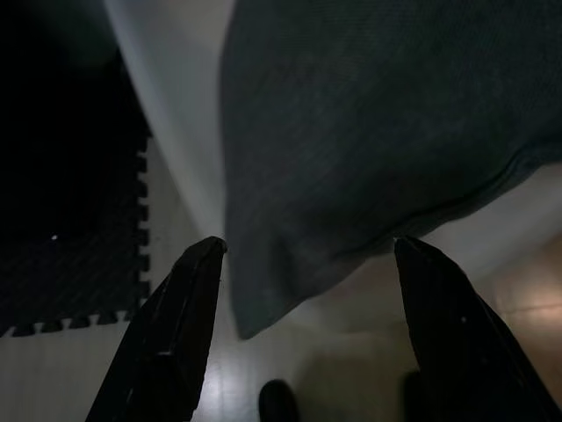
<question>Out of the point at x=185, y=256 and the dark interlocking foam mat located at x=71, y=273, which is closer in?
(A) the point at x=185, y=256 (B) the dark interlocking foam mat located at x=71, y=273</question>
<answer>(A) the point at x=185, y=256</answer>
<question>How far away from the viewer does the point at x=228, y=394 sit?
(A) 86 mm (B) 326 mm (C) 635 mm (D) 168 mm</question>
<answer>(C) 635 mm</answer>
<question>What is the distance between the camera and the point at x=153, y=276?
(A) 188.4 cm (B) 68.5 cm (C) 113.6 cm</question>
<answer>(B) 68.5 cm</answer>
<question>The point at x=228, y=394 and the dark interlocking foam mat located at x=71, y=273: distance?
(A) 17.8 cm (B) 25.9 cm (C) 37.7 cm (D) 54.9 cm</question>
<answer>(C) 37.7 cm</answer>
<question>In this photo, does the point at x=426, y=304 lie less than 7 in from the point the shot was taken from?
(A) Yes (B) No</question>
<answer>(A) Yes</answer>
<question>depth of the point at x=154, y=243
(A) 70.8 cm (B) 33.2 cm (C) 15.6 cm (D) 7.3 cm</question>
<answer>(A) 70.8 cm</answer>
